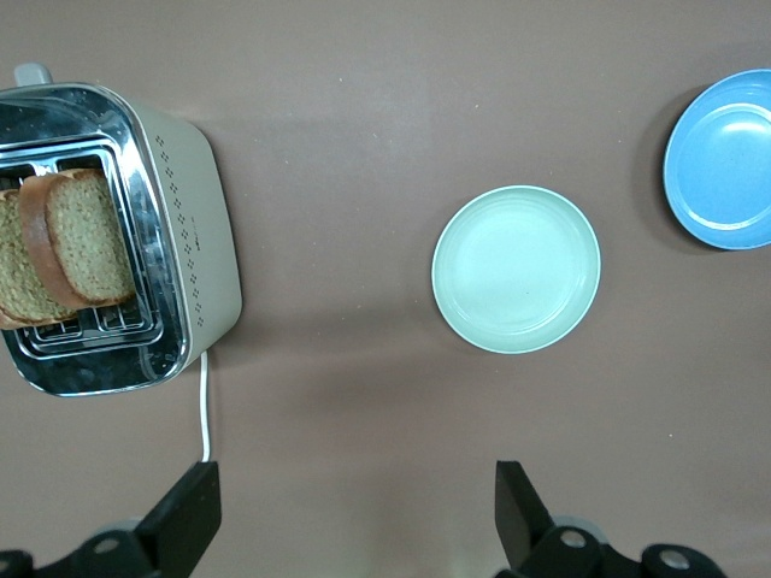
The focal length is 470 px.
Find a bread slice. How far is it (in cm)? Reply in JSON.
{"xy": [74, 240], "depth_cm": 34.1}
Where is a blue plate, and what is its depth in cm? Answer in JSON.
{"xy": [718, 149], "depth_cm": 53.5}
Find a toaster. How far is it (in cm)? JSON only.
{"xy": [135, 343], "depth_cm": 38.5}
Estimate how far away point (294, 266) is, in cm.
55.9
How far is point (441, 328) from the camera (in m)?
0.579
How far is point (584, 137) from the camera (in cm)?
53.8
